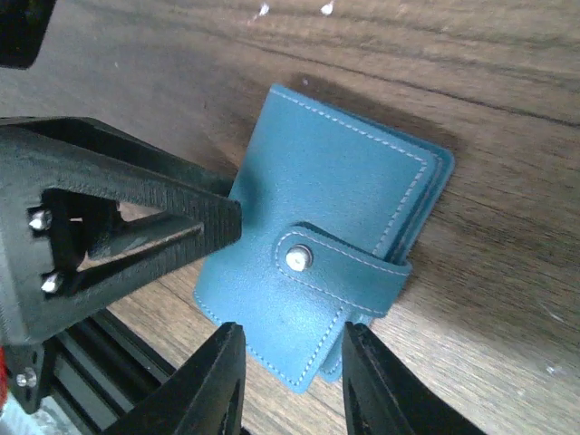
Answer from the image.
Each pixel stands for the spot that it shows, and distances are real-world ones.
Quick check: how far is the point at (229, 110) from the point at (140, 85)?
7 cm
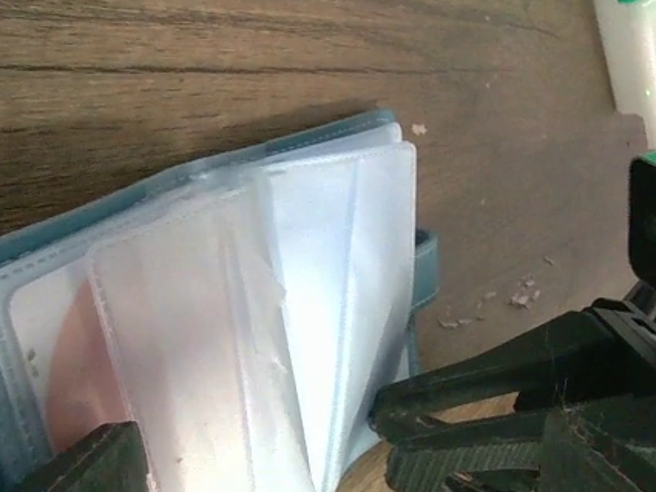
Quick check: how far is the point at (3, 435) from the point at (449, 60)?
20 cm
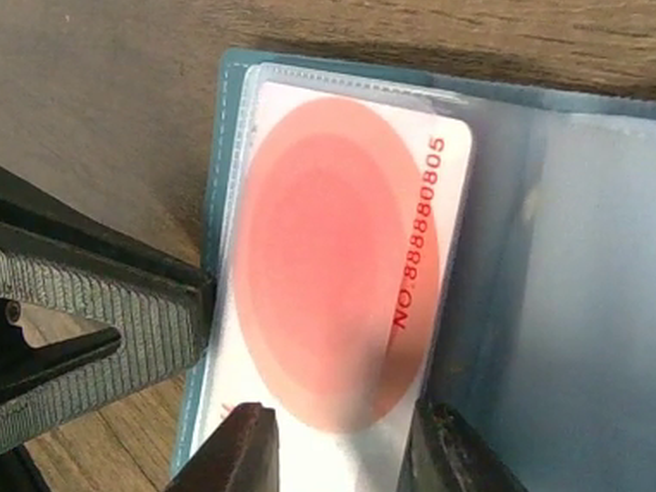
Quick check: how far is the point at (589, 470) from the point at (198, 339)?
8 cm
